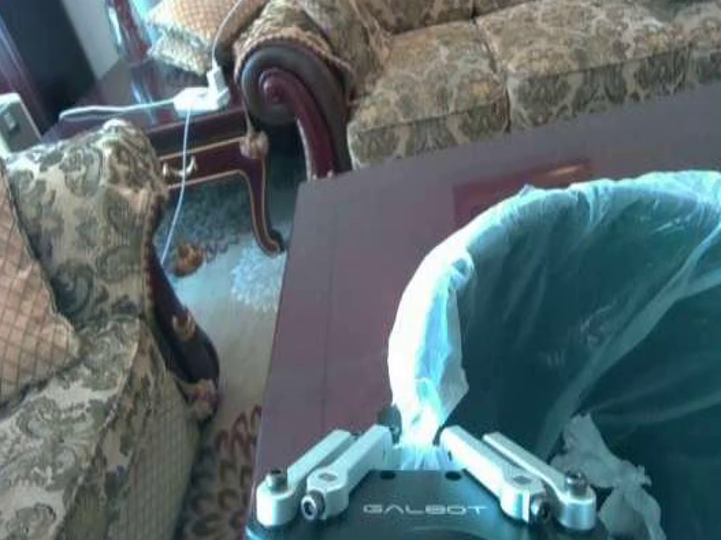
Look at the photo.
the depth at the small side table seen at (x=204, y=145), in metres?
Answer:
1.657 metres.
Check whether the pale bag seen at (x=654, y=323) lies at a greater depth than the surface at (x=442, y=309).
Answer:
Yep.
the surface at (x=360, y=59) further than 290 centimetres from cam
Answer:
Nope.
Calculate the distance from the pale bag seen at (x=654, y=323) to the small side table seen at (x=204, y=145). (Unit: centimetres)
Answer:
163.9 centimetres.
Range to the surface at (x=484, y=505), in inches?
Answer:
5.0 inches.
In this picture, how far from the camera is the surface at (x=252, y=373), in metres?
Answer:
1.523 metres.
